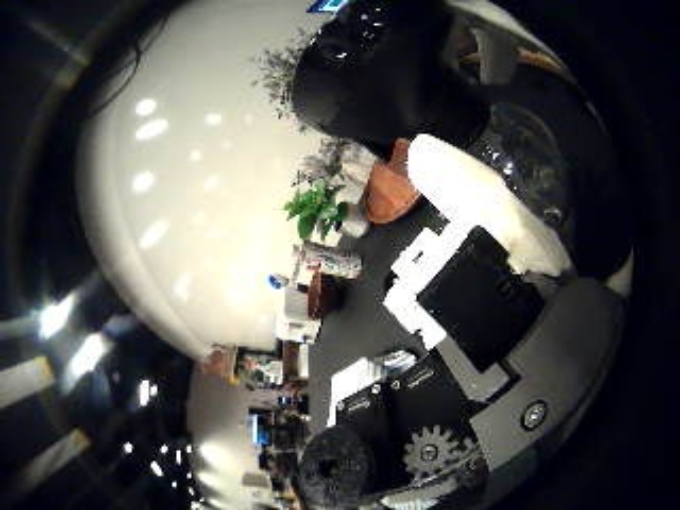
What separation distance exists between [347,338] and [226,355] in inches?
94.17

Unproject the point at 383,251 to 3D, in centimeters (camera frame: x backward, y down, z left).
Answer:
(-37.3, -0.1, -11.0)

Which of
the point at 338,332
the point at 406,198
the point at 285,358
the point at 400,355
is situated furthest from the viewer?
the point at 285,358

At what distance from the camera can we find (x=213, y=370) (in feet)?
4.977

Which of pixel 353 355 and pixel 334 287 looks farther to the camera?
pixel 334 287

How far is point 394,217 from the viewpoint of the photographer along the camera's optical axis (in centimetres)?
28.8

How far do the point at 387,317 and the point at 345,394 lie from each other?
16.5cm

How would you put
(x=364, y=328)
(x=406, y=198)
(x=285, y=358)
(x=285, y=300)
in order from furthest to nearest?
1. (x=285, y=358)
2. (x=285, y=300)
3. (x=364, y=328)
4. (x=406, y=198)

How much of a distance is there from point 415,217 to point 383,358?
275 millimetres

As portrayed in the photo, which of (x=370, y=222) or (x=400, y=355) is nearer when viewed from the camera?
(x=400, y=355)

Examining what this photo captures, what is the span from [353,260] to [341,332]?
0.237 meters

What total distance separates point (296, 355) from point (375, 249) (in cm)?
139.3

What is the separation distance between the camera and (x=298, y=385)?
1.141 metres

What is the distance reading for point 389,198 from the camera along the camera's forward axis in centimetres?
32.7

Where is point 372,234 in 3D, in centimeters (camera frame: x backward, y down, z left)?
(-44.5, -4.9, -10.0)

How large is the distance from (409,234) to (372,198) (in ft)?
0.503

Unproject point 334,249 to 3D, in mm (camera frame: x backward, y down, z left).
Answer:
(-457, -7, 7)

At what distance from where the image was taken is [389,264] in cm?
33.8

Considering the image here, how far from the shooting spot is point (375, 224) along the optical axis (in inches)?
17.48

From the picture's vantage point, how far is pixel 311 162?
1.412ft

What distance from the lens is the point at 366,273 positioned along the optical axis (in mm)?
427

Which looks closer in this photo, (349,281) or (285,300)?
(349,281)

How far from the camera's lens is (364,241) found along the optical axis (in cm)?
48.5
